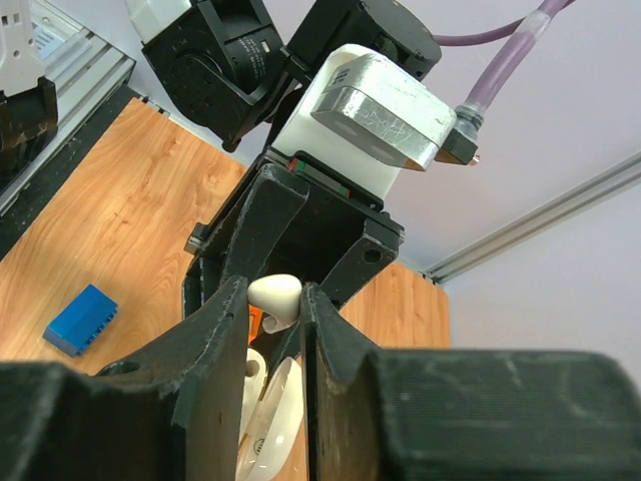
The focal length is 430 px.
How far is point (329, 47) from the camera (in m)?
0.23
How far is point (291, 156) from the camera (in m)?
0.20
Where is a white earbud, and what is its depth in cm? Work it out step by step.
Location: (275, 293)
Opposite edges: (267, 277), (291, 325)
Size in the image = √((291 - 267)² + (325 - 277)²) = 54 px
Physical size ≈ 1.7 cm
Depth = focal length × physical size / size in the image = 430 × 1.7 / 54 = 13.5 cm
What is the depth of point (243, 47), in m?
0.26
